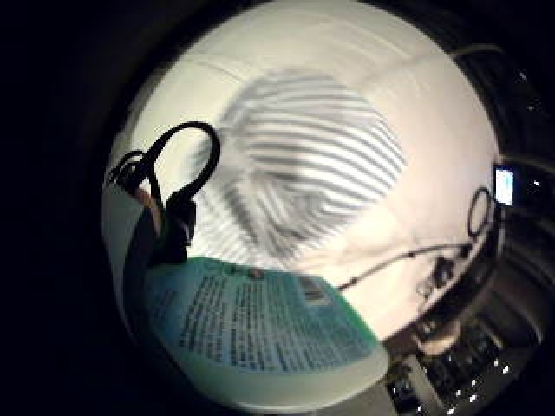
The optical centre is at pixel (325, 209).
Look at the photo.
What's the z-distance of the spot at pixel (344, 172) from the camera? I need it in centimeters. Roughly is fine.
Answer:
15
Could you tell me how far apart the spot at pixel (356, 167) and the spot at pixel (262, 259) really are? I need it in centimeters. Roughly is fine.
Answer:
19
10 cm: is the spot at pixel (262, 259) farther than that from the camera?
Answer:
Yes.
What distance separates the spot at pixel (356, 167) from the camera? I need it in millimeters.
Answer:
152
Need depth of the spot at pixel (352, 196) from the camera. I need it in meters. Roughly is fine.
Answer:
0.17
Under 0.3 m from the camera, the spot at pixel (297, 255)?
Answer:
Yes.
